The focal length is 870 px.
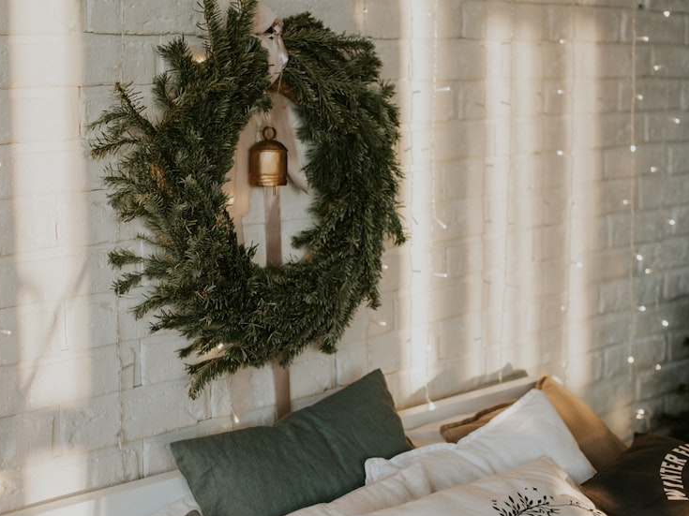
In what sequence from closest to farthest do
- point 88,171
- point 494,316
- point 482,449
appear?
point 88,171, point 482,449, point 494,316

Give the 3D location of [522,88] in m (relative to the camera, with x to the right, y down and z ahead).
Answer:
(0.48, -0.46, 2.34)

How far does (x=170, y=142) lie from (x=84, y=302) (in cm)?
34

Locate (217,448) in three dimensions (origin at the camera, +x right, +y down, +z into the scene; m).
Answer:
(-0.25, 0.37, 1.70)

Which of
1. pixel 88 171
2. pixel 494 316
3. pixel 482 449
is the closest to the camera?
pixel 88 171

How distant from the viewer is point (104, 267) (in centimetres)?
165

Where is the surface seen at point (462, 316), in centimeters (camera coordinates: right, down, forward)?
(31, 15, 230)

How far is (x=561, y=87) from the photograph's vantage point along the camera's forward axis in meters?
2.44

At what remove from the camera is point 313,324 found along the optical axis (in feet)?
6.07

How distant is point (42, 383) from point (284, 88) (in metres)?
0.77

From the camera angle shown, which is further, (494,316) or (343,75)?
(494,316)

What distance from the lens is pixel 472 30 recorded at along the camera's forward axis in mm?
2202

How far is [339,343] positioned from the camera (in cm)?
205

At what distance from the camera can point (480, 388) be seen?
236cm

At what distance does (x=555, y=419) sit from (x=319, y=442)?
59 cm

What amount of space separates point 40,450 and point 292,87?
0.88m

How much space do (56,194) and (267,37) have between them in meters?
0.53

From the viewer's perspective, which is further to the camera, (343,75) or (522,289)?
(522,289)

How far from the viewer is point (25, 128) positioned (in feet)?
5.03

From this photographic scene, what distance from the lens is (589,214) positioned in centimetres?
257

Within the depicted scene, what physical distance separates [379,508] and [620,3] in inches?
66.7

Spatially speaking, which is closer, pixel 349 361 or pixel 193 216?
pixel 193 216

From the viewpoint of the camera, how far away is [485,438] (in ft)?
6.45
